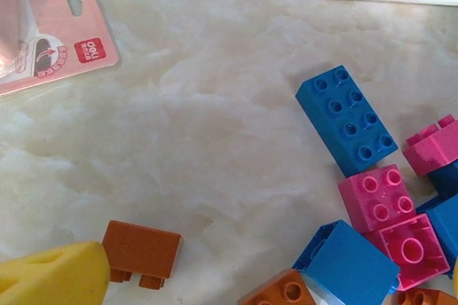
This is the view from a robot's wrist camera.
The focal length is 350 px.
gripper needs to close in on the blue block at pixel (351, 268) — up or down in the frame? down
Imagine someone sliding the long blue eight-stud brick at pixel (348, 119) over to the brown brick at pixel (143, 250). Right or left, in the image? left
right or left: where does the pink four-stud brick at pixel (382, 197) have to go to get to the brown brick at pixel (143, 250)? left
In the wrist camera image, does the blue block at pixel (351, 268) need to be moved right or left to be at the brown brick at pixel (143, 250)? left
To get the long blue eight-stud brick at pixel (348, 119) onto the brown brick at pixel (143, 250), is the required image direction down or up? down
